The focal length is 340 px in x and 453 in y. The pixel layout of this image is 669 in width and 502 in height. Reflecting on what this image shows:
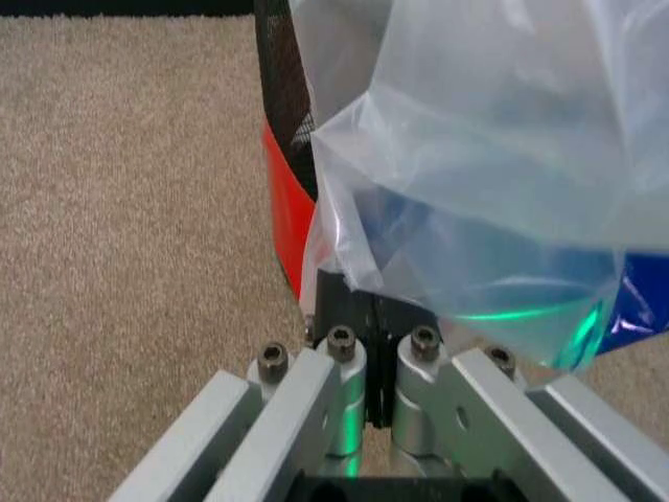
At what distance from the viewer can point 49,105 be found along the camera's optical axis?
1.190 feet

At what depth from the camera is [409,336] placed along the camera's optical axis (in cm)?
9.6

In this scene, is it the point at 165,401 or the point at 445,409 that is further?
the point at 165,401

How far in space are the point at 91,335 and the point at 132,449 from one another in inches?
3.30

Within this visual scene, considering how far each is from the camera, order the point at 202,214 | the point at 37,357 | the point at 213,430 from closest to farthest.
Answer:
the point at 213,430 → the point at 37,357 → the point at 202,214

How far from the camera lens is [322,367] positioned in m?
0.08

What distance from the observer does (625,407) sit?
356mm

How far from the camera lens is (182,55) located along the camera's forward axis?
16.47 inches

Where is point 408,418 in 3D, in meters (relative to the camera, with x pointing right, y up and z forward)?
(0.021, -0.033, 0.093)

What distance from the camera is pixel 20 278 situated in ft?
0.97

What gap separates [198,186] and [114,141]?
97 millimetres

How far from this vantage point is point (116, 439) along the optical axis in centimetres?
26.8

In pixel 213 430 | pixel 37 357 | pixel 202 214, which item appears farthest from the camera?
pixel 202 214

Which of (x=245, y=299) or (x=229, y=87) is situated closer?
(x=245, y=299)

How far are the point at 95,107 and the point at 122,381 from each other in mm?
235

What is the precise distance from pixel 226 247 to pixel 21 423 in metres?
0.19

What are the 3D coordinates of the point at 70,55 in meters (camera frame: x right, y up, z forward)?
(-0.299, 0.171, 0.388)

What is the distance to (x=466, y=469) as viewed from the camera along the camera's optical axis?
0.08 metres

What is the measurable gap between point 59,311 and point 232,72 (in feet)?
0.89

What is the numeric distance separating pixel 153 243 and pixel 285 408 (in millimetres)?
310

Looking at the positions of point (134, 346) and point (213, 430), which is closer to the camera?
point (213, 430)

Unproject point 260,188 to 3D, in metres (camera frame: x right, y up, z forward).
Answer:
(-0.078, 0.055, 0.377)

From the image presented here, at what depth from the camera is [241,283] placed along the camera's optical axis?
332 mm
